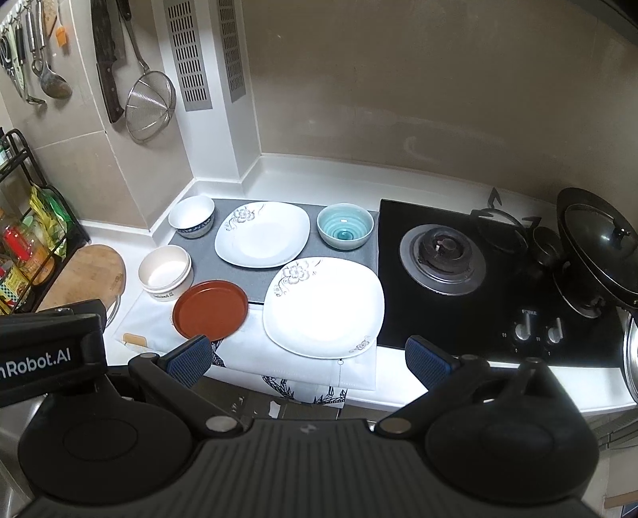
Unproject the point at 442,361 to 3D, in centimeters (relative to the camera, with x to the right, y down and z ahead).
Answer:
(4.8, 3.4, 9.8)

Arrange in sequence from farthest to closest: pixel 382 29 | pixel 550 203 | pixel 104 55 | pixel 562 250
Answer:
1. pixel 550 203
2. pixel 562 250
3. pixel 382 29
4. pixel 104 55

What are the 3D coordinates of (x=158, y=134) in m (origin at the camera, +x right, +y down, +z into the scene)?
(-0.356, -0.312, 0.583)

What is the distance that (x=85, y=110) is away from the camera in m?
0.395

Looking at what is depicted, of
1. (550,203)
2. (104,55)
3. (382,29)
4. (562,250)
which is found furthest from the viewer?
(550,203)

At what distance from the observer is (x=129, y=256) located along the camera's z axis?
2.178ft

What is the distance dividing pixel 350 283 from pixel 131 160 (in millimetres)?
533

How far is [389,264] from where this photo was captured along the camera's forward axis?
0.611 metres

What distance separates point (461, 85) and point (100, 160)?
0.828 m

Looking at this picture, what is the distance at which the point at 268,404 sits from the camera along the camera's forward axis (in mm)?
484

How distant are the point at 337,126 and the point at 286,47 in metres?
0.250

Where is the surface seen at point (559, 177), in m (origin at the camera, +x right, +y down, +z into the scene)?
(0.710, -0.257, 0.601)

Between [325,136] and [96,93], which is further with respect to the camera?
[325,136]

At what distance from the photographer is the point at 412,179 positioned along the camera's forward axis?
760mm

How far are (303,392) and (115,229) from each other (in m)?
0.619

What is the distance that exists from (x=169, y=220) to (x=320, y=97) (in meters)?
0.479

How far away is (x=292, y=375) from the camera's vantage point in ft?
1.531

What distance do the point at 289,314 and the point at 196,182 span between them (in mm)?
487

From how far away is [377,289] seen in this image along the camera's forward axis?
1.819ft

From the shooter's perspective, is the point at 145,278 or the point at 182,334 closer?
the point at 182,334

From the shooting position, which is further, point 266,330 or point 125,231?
point 125,231

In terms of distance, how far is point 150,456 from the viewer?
0.042 meters

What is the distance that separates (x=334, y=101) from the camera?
0.665m
